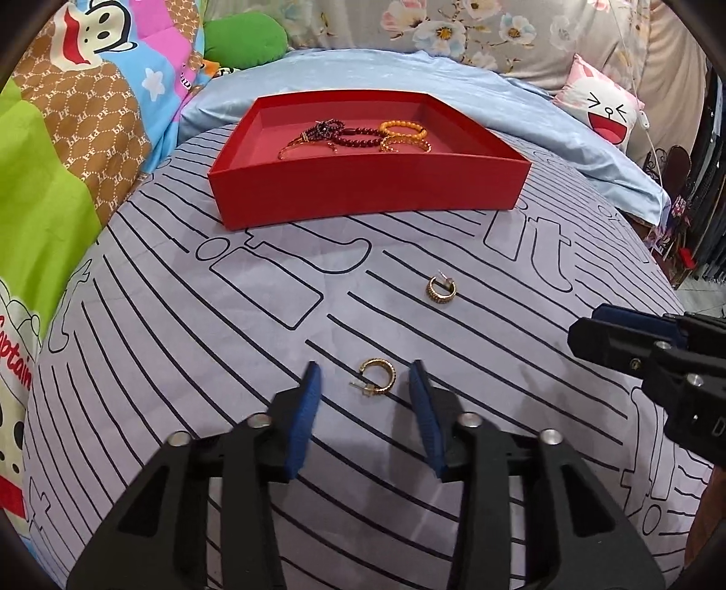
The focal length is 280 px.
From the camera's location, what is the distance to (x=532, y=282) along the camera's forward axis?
0.168 m

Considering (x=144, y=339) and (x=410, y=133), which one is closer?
(x=144, y=339)

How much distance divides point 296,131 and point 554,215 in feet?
1.031

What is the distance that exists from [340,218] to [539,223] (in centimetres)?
17.9

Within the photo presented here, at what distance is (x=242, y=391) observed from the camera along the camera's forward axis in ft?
0.385

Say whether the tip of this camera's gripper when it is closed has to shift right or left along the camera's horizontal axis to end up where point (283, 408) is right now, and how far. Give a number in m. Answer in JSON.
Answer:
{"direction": "left", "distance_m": 0.026}

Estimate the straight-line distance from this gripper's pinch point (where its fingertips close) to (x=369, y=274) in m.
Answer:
0.057

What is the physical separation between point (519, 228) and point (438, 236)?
82 mm

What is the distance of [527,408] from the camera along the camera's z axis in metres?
0.117

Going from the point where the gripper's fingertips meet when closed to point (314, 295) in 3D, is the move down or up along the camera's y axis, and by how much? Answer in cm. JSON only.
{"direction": "up", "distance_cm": 3.4}

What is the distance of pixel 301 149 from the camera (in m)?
0.269

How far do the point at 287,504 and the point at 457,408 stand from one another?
0.079 metres

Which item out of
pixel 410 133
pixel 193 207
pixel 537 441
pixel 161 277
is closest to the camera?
pixel 537 441

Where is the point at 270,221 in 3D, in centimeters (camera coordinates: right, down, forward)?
(-6.5, -5.1, 18.4)

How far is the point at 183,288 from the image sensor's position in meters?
0.149

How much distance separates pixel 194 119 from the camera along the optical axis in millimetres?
328

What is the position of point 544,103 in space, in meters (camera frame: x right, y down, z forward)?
(0.660, -0.698, 0.673)

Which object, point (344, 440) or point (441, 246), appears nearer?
point (344, 440)

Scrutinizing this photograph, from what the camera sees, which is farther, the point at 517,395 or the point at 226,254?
the point at 226,254

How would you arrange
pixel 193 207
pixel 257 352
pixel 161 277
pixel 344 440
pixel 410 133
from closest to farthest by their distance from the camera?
1. pixel 344 440
2. pixel 257 352
3. pixel 161 277
4. pixel 193 207
5. pixel 410 133

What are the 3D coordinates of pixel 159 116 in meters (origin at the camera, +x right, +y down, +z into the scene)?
(-0.304, -0.266, 0.269)

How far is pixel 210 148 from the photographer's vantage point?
0.942ft

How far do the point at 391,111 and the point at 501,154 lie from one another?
199mm

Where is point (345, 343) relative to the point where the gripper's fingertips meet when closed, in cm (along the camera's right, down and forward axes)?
(-0.9, -1.1, 0.6)

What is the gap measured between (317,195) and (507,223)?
0.152m

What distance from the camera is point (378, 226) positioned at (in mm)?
189

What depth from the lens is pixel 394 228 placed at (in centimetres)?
18.9
